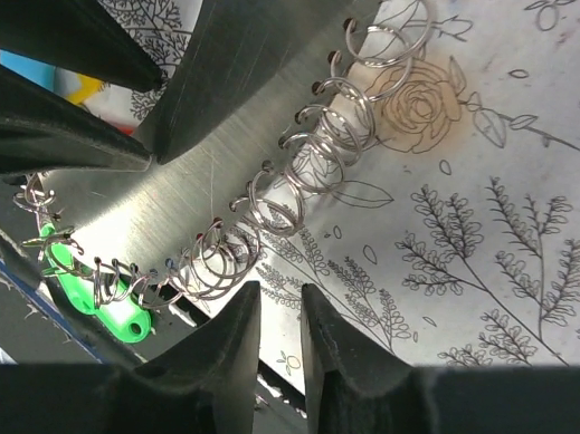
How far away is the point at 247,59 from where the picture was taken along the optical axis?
0.450 feet

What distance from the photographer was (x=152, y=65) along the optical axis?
15.2 cm

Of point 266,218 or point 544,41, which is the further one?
point 266,218

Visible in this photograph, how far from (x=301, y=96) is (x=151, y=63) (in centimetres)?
5.6

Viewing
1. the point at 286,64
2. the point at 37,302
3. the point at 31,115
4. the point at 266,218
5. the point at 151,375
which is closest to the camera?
the point at 151,375

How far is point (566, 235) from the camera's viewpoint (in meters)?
0.12

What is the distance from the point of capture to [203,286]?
7.04 inches

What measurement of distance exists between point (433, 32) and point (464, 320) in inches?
3.38

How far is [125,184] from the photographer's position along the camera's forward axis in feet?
0.54

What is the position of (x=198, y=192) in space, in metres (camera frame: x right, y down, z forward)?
(-0.032, -0.009, 0.155)

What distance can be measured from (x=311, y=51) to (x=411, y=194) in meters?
0.05

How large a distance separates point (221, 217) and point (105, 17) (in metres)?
0.07

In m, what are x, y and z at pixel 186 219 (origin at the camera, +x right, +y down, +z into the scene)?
(-0.038, 0.001, 0.159)

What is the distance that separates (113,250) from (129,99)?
0.196 ft

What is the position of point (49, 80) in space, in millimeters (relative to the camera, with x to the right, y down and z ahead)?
(-97, -55, 175)

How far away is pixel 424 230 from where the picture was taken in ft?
0.45

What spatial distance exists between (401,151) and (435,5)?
39mm

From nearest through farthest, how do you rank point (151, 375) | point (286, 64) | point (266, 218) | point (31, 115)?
1. point (151, 375)
2. point (31, 115)
3. point (286, 64)
4. point (266, 218)

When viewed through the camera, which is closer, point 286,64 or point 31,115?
point 31,115

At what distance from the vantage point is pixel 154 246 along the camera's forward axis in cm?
16.7

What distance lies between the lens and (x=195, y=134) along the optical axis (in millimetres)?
150

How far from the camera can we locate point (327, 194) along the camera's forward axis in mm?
146
